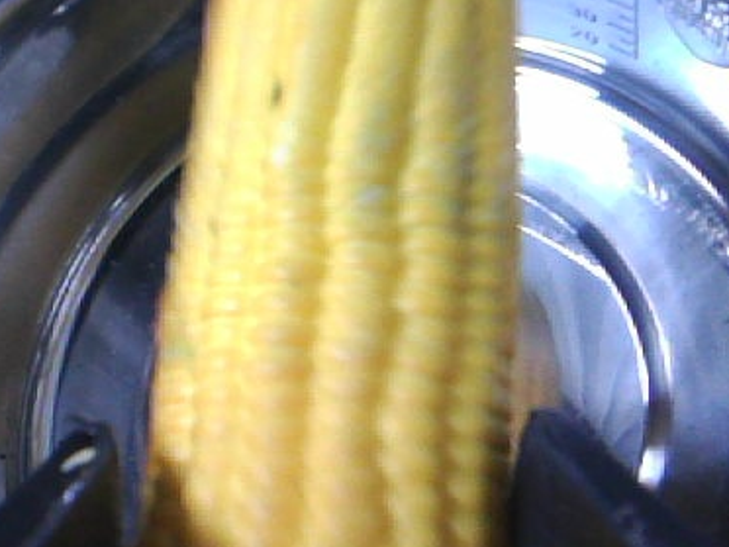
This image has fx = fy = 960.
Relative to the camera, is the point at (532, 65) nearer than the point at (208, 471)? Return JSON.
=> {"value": false}
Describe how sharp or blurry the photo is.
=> Blurry and low resolution
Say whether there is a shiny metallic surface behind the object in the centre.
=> Yes, there is
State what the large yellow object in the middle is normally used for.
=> Eating as food
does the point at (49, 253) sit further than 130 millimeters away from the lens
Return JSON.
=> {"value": true}
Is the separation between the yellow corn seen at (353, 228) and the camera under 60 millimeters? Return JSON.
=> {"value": false}
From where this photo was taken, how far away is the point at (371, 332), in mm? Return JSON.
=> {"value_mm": 104}
